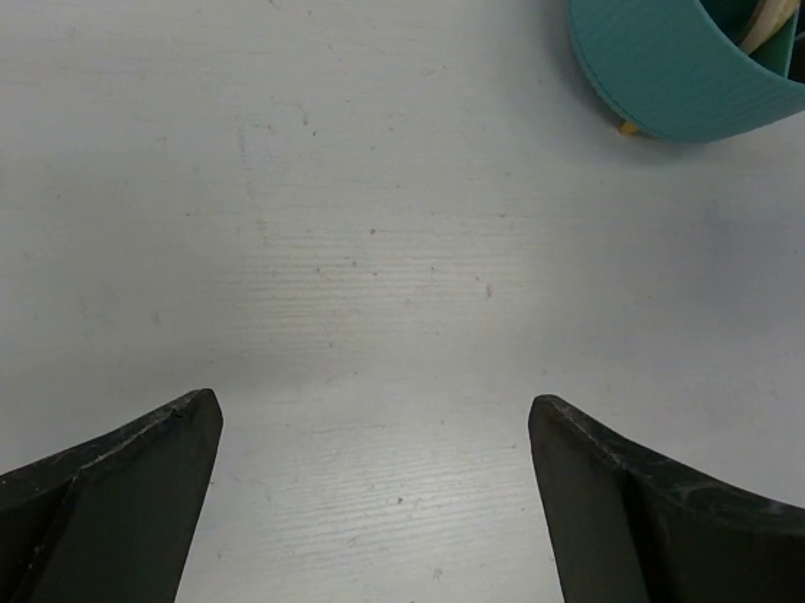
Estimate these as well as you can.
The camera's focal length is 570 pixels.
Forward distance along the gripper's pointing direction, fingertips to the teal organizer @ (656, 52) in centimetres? About 17.6 centimetres.
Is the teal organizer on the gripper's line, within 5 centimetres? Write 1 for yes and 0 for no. 0
